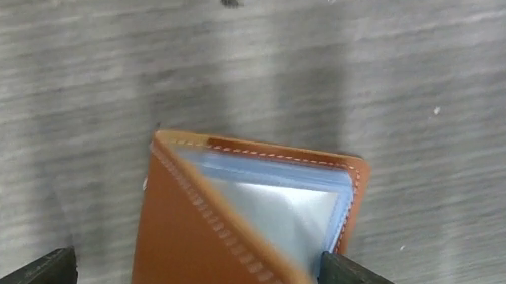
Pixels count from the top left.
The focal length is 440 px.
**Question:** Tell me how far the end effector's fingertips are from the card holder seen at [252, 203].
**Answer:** About 31 millimetres.

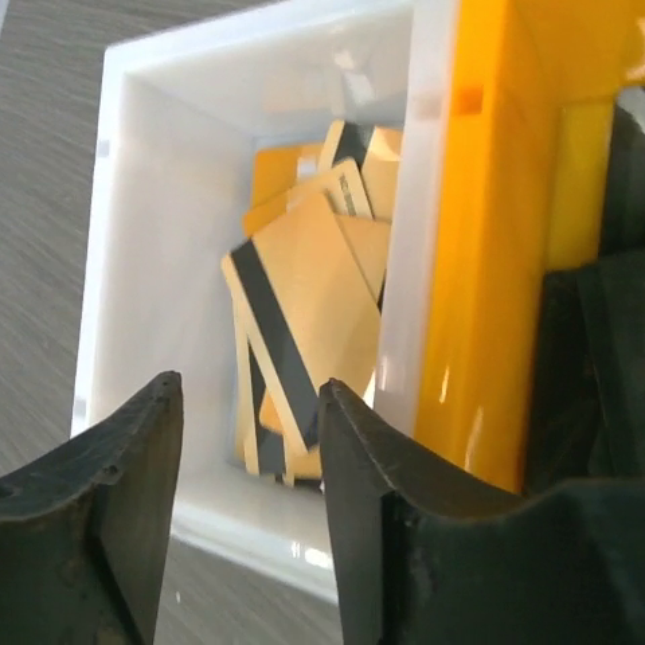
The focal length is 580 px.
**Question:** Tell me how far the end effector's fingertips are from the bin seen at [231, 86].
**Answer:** About 105 millimetres.

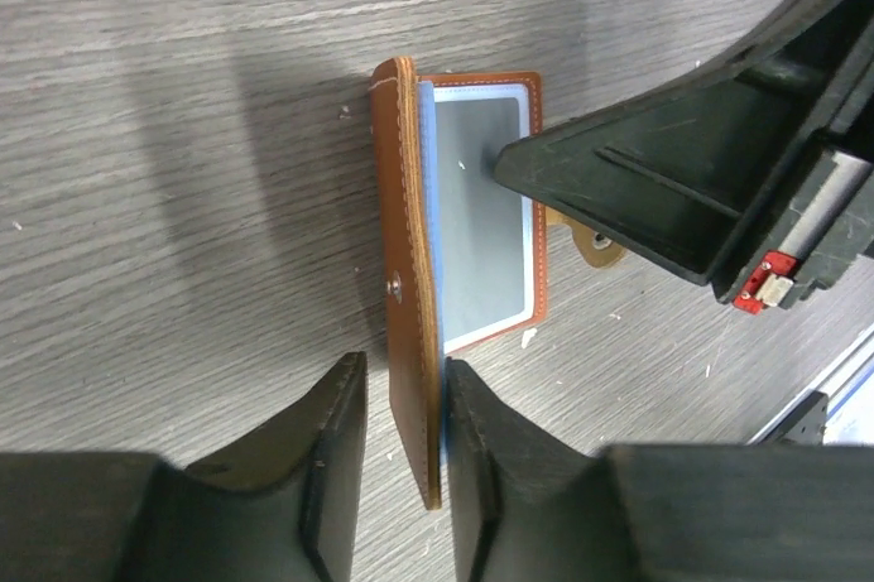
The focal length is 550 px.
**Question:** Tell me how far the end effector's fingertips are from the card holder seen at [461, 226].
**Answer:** About 74 millimetres.

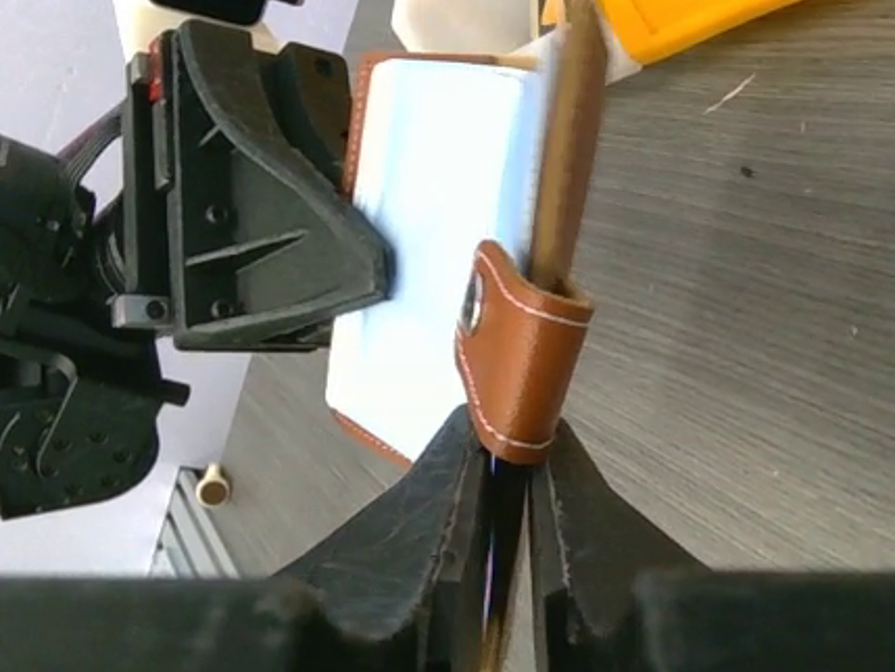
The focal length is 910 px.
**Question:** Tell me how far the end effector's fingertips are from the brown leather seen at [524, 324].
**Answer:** About 39 millimetres.

